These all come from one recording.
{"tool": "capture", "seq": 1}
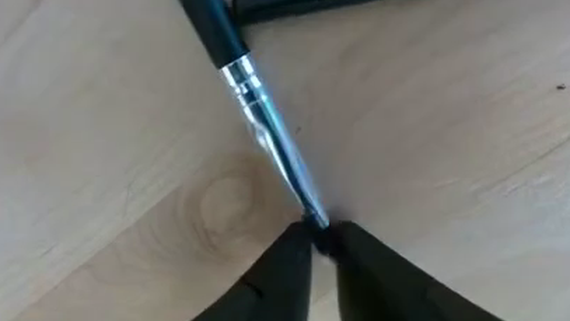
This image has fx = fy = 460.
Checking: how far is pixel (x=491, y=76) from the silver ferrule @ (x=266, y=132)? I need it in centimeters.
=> approx. 4.2cm
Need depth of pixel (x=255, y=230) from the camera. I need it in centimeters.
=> approx. 9.5cm
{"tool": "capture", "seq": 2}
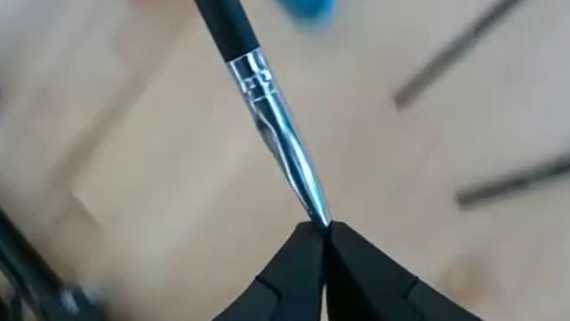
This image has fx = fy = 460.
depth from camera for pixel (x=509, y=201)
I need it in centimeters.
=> approx. 26.2cm
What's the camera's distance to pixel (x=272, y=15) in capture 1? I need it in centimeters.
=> approx. 7.9cm
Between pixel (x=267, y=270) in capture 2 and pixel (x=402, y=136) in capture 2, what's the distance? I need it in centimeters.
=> approx. 21.7cm
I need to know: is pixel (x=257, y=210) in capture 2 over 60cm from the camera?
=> no
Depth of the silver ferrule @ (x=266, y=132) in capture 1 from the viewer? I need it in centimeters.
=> approx. 8.7cm
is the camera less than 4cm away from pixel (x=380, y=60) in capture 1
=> no
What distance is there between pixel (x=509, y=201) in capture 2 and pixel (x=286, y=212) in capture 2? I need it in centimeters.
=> approx. 13.4cm
